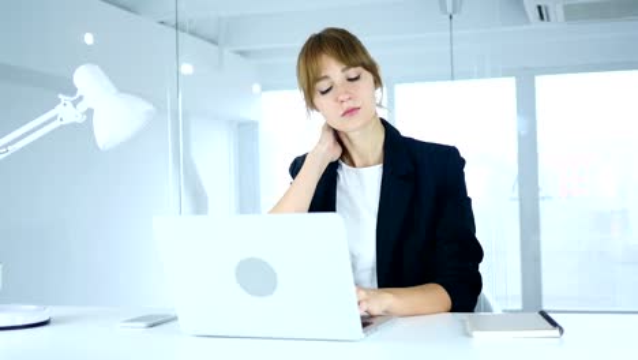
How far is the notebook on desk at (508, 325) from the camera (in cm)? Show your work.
Edges: (465, 326), (562, 326)
Actual size across the view ≈ 17.7 cm
Apparent size = 562 − 465 = 97 px
Focal length ≈ 810 px
Distance from the camera = focal length × actual size ÷ apparent size = 810 × 17.7 ÷ 97 = 147.8 cm
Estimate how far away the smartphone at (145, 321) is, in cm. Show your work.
Edges: (120, 325), (176, 316)
Actual size across the view ≈ 12.3 cm
Apparent size = √((176 − 120)² + (325 − 316)²) = 57 px
Distance from the camera = focal length × actual size ÷ apparent size = 810 × 12.3 ÷ 57 = 174.8 cm
